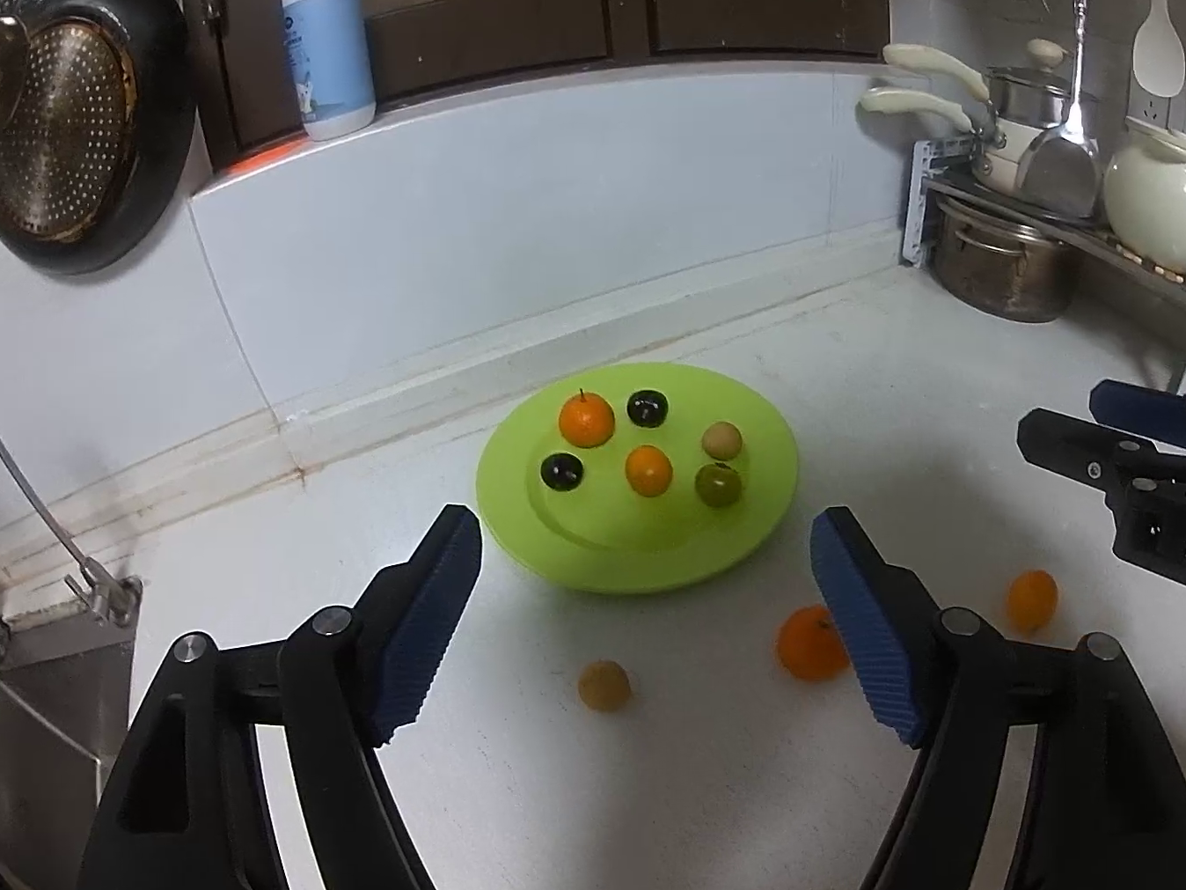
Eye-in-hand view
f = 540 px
(1) If a flashlight at the soap bottle seen at x=329, y=40 were aimed straight at the tan fruit seen at x=604, y=684, which way across the photo would its beam point, right or left?
Options: left | right
Solution: right
(2) If a pan meant to centre the soap bottle seen at x=329, y=40 went the wrong way, which edge of the view would the soap bottle seen at x=329, y=40 drift toward, left or right?
Options: left | right
Solution: left
